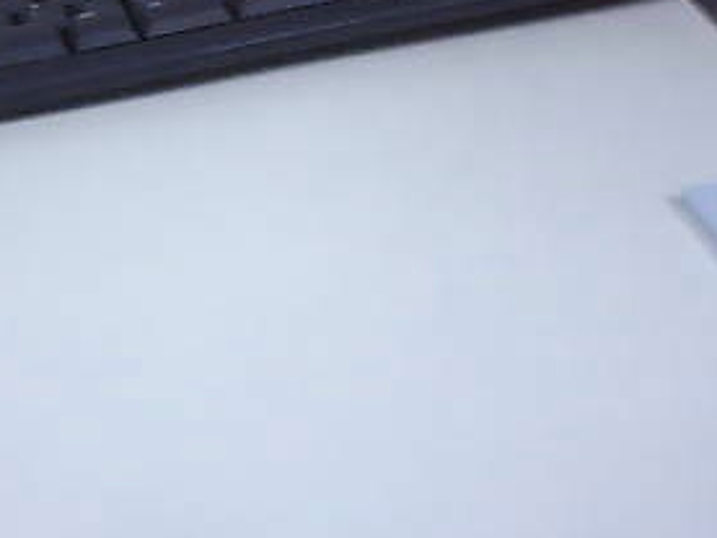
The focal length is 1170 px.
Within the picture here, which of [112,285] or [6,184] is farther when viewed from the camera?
[6,184]

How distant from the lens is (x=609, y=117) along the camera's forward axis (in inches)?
14.44

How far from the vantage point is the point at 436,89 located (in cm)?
38.6

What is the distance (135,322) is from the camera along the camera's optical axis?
0.29m

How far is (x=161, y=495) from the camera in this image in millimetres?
241

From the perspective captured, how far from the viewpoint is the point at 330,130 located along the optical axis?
0.36 metres

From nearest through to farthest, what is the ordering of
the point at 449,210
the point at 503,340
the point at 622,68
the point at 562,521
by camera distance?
the point at 562,521 → the point at 503,340 → the point at 449,210 → the point at 622,68

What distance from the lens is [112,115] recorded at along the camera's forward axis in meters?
0.37

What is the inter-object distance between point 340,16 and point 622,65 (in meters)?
0.10

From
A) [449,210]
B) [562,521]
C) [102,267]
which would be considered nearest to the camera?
[562,521]

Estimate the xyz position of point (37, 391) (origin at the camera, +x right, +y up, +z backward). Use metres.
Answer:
(-0.073, -0.028, -0.266)

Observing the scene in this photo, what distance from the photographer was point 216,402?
26.3 cm

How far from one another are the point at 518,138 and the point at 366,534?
0.528ft

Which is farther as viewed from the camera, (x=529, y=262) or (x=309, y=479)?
(x=529, y=262)

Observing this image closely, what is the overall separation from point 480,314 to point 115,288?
3.63 inches

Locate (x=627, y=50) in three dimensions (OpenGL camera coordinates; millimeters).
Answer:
(92, 75, -405)

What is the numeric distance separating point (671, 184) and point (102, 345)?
0.539 feet

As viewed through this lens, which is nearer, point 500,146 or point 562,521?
point 562,521

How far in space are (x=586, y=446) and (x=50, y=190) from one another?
17.2 centimetres

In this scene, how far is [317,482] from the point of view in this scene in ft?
0.80

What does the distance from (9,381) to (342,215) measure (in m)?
0.10

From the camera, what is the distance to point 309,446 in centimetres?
25.2

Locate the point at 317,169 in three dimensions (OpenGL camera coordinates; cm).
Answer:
(-1.2, 2.9, -34.4)
